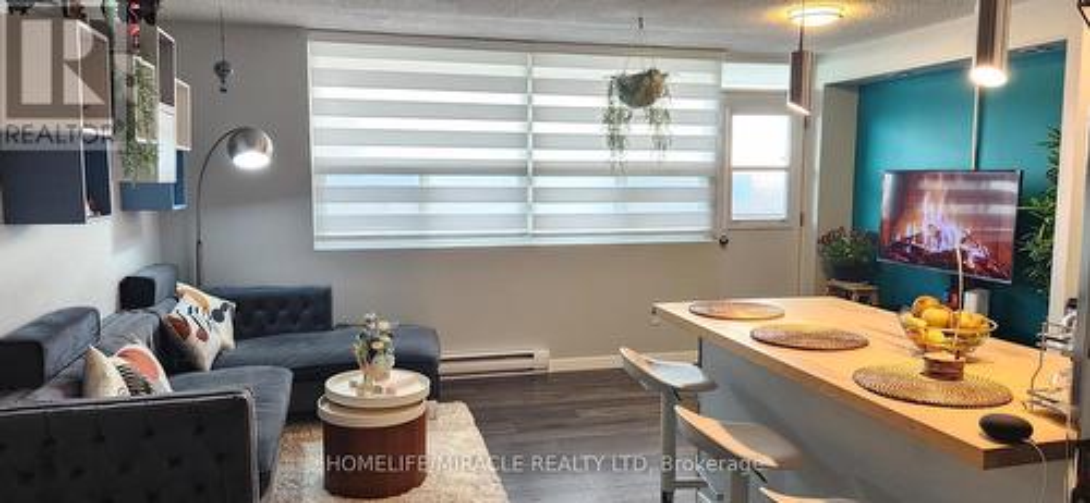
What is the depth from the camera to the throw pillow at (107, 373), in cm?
250.4
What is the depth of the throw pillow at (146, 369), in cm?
289.6
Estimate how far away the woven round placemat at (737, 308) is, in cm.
302.0
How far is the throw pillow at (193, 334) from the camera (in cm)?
378.9
